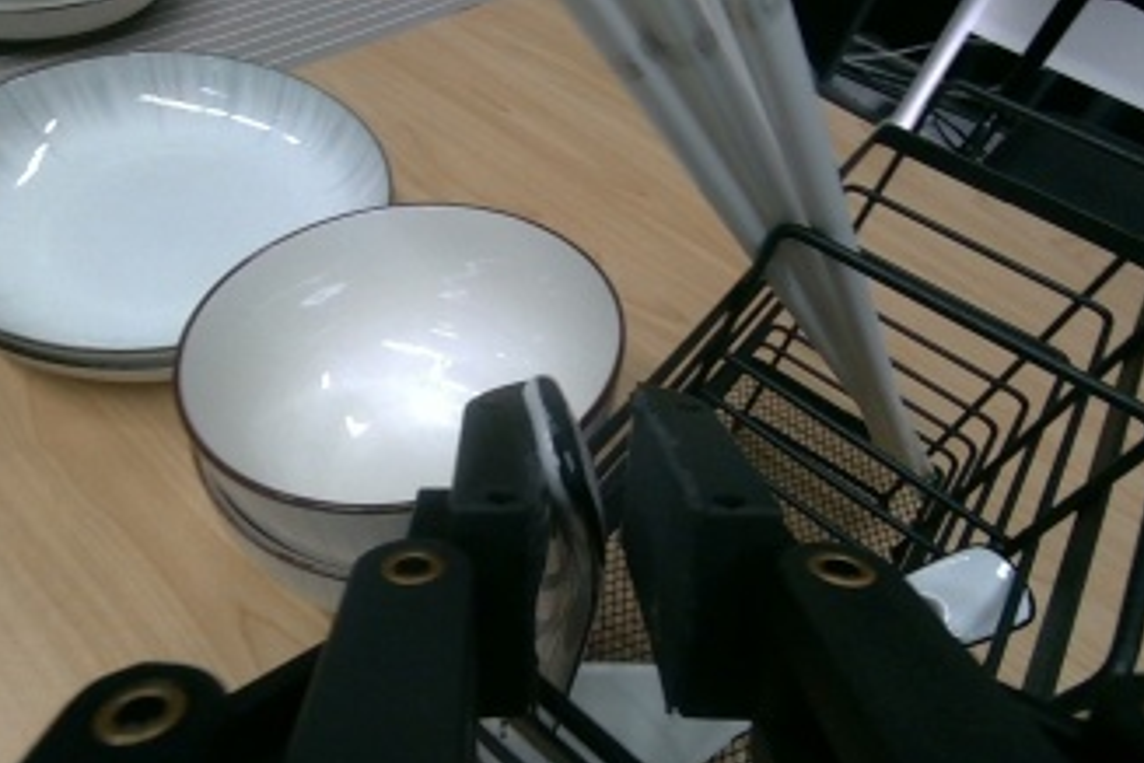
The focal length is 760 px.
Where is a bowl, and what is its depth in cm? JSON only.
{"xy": [418, 302], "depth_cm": 23.5}
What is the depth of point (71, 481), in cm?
25.6
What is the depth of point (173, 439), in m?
0.271
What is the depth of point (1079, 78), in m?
1.534
